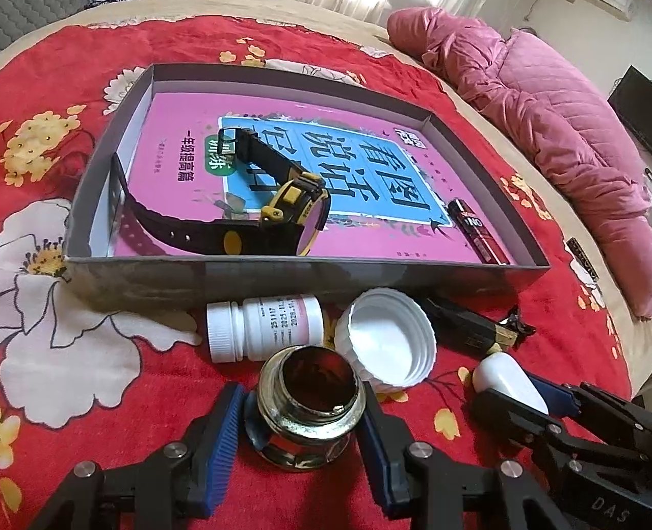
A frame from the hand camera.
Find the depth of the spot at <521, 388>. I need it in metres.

about 0.140 metres

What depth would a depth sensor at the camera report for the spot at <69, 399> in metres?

about 0.079 metres

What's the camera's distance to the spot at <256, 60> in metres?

about 0.304 metres

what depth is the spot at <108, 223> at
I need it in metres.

about 0.127 metres

